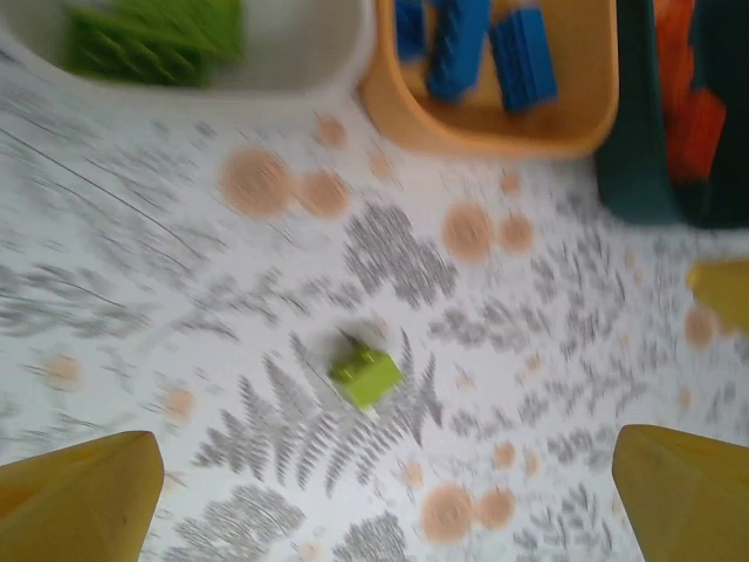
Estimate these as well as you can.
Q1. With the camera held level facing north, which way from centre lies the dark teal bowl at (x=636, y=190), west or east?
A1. east

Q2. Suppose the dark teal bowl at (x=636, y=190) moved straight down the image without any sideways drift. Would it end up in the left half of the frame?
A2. no

